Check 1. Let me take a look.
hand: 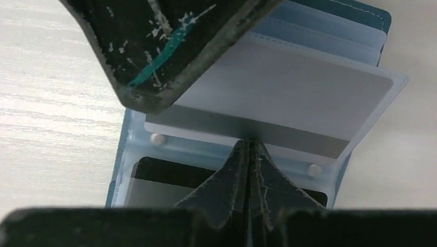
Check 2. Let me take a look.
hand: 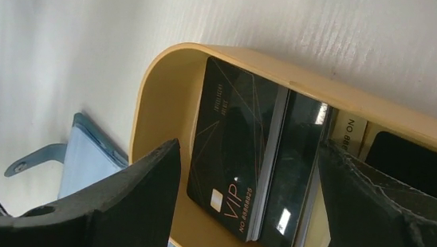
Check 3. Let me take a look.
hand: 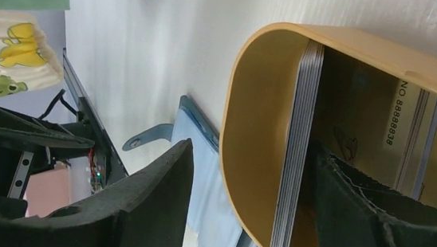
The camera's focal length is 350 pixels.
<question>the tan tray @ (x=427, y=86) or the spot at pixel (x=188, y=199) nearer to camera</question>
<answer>The tan tray @ (x=427, y=86).</answer>
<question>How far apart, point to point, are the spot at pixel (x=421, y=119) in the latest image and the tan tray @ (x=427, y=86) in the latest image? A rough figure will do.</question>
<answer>4 centimeters.</answer>
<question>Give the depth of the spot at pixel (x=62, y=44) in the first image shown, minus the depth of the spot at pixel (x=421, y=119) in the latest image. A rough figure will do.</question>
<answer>2 centimeters.</answer>
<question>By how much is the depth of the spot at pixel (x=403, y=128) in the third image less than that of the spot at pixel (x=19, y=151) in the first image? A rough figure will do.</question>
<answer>2 centimeters.</answer>
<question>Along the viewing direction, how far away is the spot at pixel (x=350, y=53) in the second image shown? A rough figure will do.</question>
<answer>15 centimeters.</answer>
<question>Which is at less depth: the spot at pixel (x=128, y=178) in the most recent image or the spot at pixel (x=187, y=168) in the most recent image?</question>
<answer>The spot at pixel (x=128, y=178) in the most recent image.</answer>
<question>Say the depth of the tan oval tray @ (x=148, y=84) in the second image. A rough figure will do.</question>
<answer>18 centimeters.</answer>
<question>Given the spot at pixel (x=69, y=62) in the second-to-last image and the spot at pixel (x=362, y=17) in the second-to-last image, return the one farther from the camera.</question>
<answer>The spot at pixel (x=69, y=62) in the second-to-last image.</answer>
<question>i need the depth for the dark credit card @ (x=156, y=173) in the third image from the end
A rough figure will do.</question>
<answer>15 centimeters.</answer>
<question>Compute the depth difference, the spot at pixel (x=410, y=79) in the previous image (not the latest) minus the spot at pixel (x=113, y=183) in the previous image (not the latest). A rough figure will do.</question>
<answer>4 centimeters.</answer>
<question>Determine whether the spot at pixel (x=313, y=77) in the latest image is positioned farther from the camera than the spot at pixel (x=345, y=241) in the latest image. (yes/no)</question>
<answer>Yes.</answer>
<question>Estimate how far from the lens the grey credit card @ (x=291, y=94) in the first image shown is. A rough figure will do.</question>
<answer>14 centimeters.</answer>
